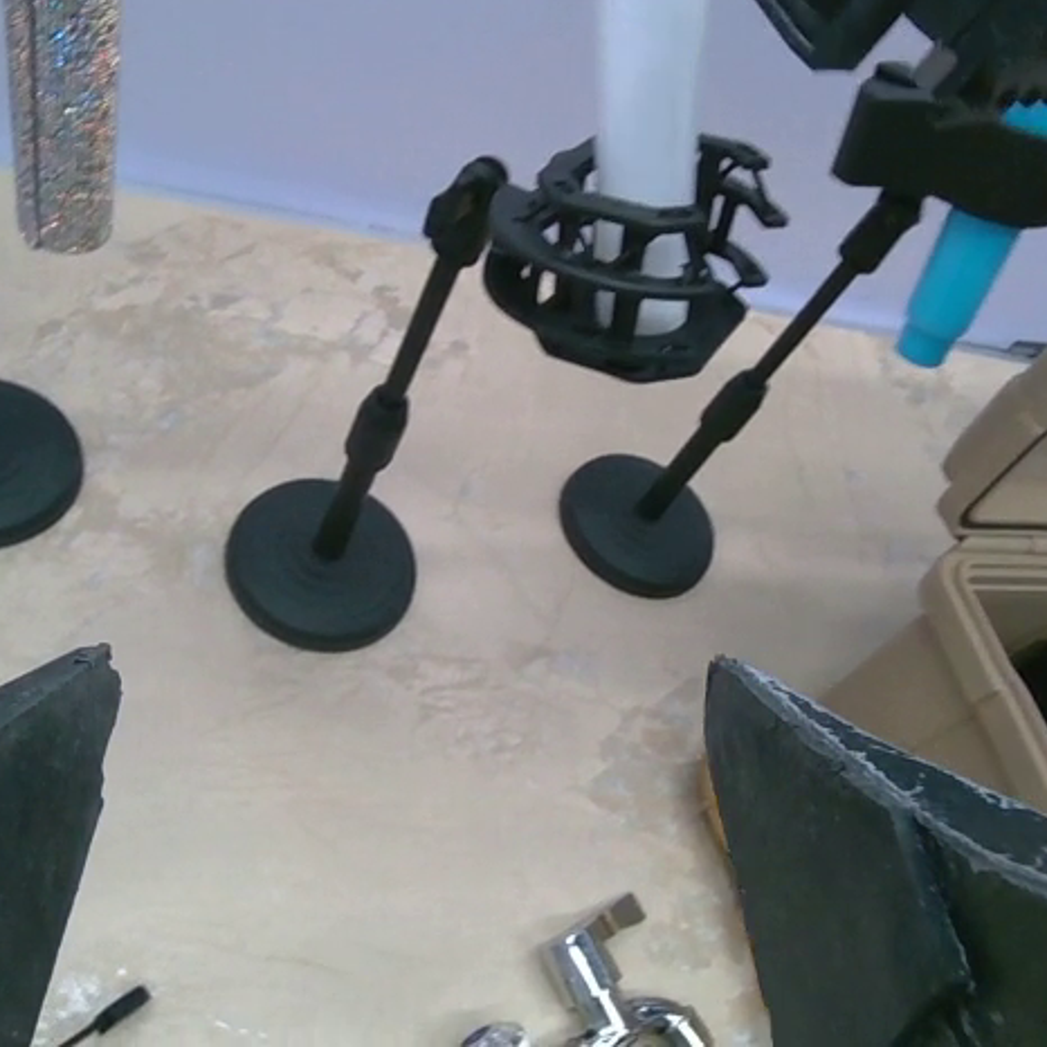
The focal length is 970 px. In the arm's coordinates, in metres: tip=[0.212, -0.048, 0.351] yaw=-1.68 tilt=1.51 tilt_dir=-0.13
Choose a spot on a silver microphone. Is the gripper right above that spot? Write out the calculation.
Silver microphone: pixel (55, 104)
Where the gripper would land: below the picture
Offset right in the picture ~ -0.118 m
Offset up in the picture ~ 0.264 m
Picture right, in the arm's axes = (cos(yaw), sin(yaw)) = (cos(-1.68), sin(-1.68)) = (-0.109, -0.994)
Picture up, in the arm's axes = (-sin(yaw), cos(yaw)) = (0.994, -0.109)
Move = offset right * picture right + offset up * picture up = -0.118 * (-0.109, -0.994) + 0.264 * (0.994, -0.109) = (0.275, 0.089) m
New position = tip + move = (0.212, -0.048) + (0.275, 0.089) = (0.487, 0.041) m
Distance to move = sqrt(0.275**2 + 0.089**2) = 0.289 m
Lined up (within 0.02 m)? 0.289 >= 0.02, so no
